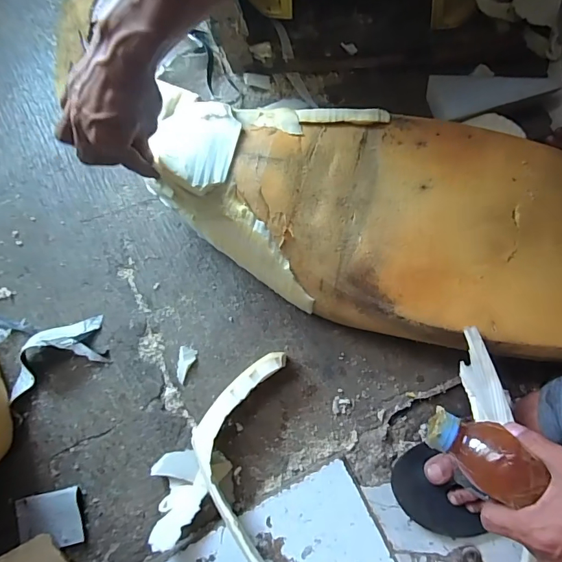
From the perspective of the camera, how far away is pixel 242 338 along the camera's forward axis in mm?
583

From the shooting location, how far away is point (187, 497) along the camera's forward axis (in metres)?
0.536

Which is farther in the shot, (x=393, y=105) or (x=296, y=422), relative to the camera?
(x=393, y=105)

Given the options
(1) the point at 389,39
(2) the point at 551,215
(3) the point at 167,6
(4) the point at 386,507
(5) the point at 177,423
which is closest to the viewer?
(3) the point at 167,6

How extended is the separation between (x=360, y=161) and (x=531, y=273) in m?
0.247

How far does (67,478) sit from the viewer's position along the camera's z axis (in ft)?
1.895

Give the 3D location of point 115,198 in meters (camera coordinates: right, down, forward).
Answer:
(-0.234, -0.123, 0.648)

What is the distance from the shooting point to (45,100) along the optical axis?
2.286 feet

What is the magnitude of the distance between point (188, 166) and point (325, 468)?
1.318 feet

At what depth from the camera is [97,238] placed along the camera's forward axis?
0.640 metres

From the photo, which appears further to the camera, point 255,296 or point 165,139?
point 255,296

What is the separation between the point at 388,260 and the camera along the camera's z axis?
48.6 cm

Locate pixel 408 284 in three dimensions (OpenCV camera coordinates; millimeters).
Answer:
(154, 2, 477)

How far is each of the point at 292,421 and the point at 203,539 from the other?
0.171 m

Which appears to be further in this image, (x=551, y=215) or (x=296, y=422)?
(x=296, y=422)

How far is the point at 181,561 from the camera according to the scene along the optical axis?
20.73 inches

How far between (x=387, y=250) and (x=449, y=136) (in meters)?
0.173

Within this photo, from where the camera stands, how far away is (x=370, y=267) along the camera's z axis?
0.490m

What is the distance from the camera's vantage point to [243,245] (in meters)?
0.533

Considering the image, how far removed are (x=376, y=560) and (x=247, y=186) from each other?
1.556 ft

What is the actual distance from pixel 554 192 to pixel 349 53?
39.2 cm

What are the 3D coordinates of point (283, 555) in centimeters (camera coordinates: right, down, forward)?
(0.8, 32.8, 50.8)

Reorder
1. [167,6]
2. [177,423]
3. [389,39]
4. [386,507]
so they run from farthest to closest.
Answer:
1. [389,39]
2. [177,423]
3. [386,507]
4. [167,6]
